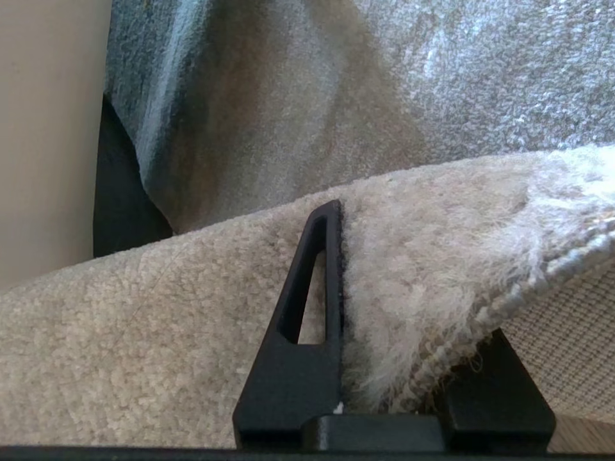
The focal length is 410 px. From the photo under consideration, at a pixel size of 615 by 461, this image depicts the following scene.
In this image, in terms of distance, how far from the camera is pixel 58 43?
0.214 m

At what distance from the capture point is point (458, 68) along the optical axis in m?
0.229

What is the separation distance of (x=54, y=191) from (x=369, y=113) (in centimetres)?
21.3

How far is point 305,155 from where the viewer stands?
0.352 m

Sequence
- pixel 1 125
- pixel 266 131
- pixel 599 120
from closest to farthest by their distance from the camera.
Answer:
pixel 599 120 → pixel 1 125 → pixel 266 131

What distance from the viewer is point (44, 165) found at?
252mm

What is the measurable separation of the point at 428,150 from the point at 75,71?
206 mm

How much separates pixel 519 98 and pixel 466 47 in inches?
1.81

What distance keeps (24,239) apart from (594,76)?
0.335m

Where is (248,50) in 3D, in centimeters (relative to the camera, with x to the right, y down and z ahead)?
(-5.8, -17.8, 40.7)

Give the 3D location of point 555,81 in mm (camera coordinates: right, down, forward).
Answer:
(120, -73, 188)

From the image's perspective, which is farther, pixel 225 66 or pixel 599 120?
pixel 225 66

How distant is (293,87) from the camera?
14.01 inches

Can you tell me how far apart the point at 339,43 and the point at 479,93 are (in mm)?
130

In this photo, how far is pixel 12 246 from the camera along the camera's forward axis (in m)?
0.268

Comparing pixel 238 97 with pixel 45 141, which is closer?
pixel 45 141

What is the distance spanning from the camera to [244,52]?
0.414 meters

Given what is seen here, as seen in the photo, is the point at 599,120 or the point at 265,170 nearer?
the point at 599,120

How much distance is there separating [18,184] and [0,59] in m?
0.073

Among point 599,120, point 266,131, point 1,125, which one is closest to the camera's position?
point 599,120

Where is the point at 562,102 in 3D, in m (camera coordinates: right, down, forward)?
(0.123, -0.062, 0.187)

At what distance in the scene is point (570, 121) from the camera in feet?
0.608

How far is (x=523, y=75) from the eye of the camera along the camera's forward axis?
0.657 ft
